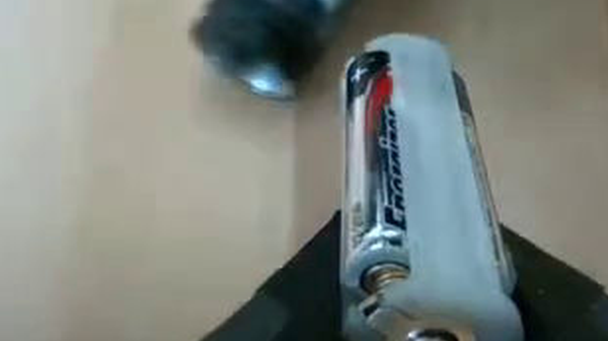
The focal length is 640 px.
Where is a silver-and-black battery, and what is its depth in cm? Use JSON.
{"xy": [427, 265], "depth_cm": 6.9}
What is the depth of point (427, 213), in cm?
7.4
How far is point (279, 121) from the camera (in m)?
0.152
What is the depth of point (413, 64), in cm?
9.8
